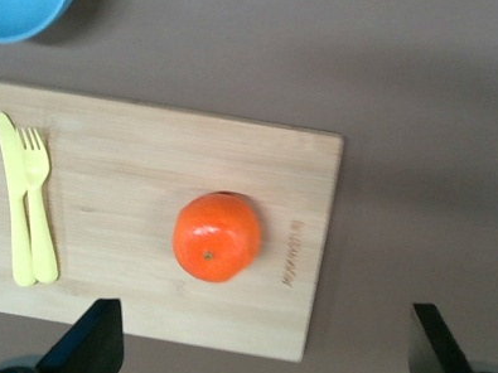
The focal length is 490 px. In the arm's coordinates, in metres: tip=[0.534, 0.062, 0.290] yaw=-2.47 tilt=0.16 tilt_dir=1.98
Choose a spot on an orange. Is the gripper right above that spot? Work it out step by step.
Orange: pixel (216, 233)
Spot straight below the gripper: (298, 140)
Offset right in the picture: about -0.066 m
Offset up in the picture: about -0.064 m
Picture right, in the arm's axes = (cos(yaw), sin(yaw)) = (cos(-2.47), sin(-2.47)) = (-0.783, -0.622)
Picture up, in the arm's axes = (-sin(yaw), cos(yaw)) = (0.622, -0.783)
Move = offset right * picture right + offset up * picture up = -0.066 * (-0.783, -0.622) + (-0.064) * (0.622, -0.783) = (0.012, 0.091) m
New position = tip + move = (0.534, 0.062) + (0.012, 0.091) = (0.546, 0.153) m
Distance to move = sqrt(0.012^2 + 0.091^2) = 0.092 m
Lined up (within 0.02 m)? 0.092 >= 0.02, so no
